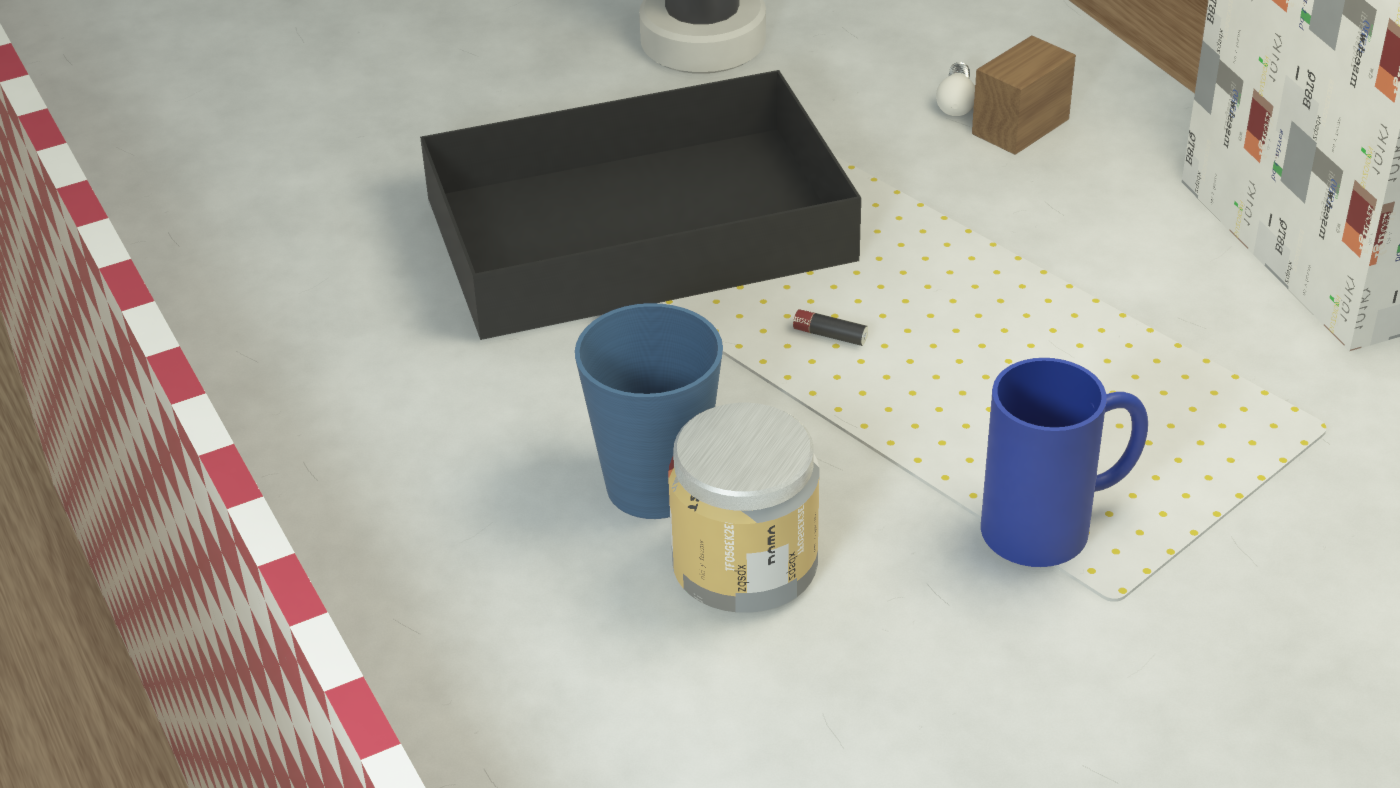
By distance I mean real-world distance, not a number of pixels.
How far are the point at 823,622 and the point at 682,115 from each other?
50.5 cm

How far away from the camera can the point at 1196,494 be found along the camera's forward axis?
132.4cm

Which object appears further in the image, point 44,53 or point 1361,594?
point 44,53

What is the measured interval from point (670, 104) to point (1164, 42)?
5.124 feet

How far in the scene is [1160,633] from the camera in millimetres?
1239

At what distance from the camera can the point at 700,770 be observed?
1.169 metres

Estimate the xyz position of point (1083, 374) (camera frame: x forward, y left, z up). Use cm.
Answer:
(124.9, -22.6, 1.2)

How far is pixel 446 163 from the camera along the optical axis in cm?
157.2

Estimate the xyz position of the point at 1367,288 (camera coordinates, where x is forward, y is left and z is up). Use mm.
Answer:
(1397, -440, 70)

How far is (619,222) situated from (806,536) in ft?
1.311

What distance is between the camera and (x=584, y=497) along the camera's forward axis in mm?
1339

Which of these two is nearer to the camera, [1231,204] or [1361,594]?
[1361,594]

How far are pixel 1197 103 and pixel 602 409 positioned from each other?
0.545m

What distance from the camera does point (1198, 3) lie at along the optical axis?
10.035 feet

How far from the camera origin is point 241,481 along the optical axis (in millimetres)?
1129

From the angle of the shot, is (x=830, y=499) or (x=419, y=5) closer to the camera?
(x=830, y=499)

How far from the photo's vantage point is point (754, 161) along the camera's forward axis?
161.1cm
